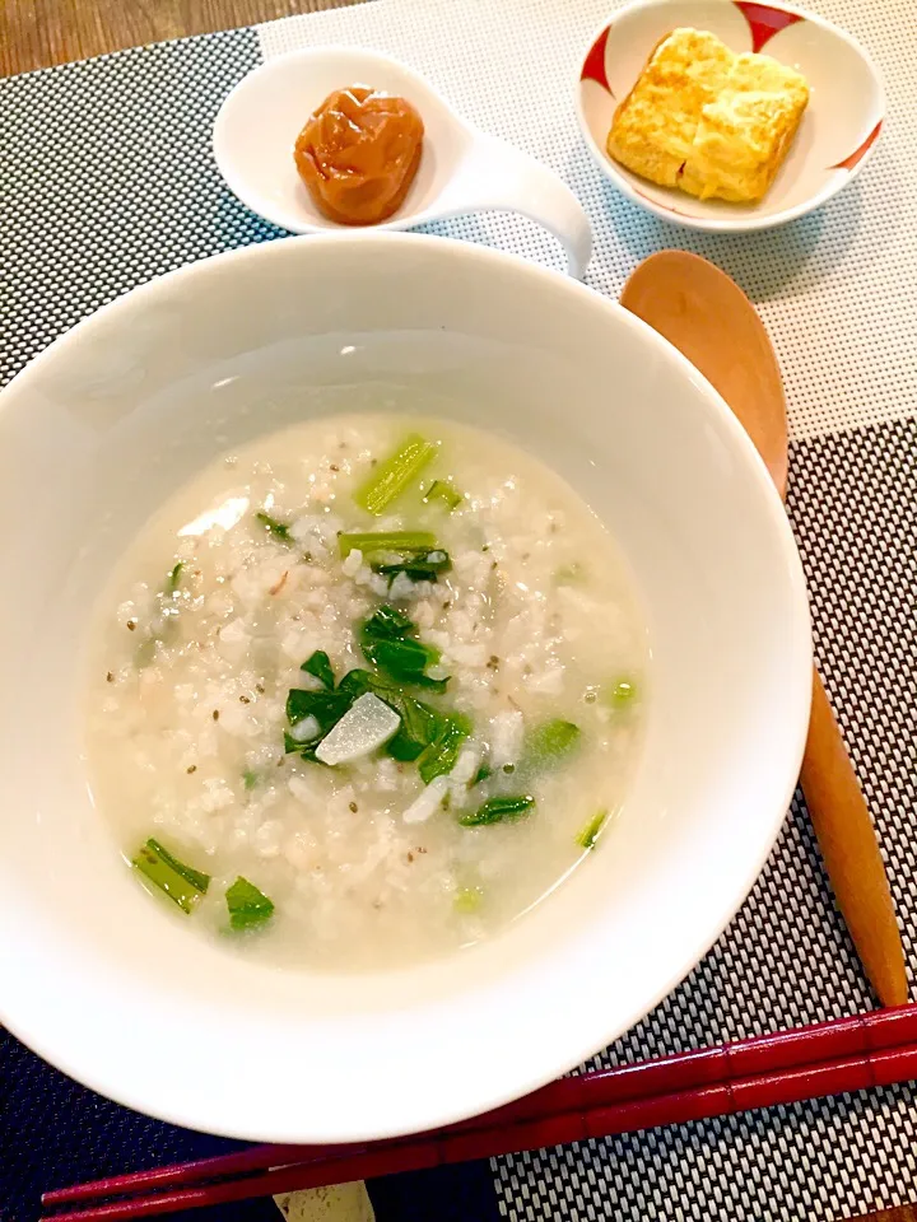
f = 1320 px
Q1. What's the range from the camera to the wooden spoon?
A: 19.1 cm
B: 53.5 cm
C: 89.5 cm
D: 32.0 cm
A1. D

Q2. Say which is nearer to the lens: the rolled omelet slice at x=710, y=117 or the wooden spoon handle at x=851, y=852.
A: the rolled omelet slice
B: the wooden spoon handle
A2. B

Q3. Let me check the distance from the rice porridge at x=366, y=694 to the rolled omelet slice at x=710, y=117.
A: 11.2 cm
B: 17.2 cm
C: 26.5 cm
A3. B

